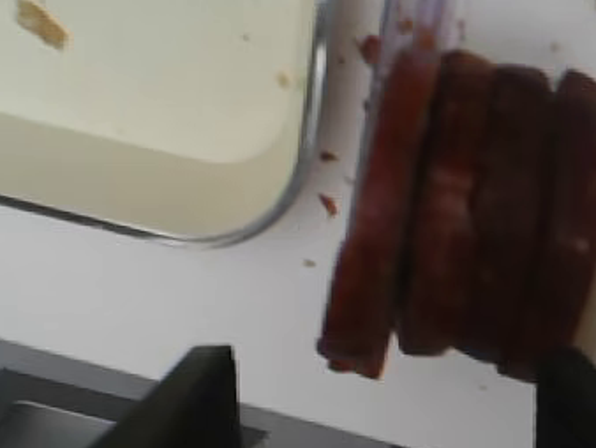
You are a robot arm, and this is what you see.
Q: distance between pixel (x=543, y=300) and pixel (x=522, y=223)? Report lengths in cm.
1.5 centimeters
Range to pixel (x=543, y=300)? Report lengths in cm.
14.6 centimeters
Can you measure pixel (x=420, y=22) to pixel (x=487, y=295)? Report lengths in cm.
6.9 centimeters
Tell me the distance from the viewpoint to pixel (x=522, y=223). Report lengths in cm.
14.2 centimeters
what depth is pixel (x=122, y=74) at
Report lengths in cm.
20.9 centimeters
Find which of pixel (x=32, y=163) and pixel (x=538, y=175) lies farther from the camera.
Pixel (x=32, y=163)
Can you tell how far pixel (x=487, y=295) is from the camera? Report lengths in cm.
14.9 centimeters
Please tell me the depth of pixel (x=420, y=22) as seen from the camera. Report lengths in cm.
18.6 centimeters
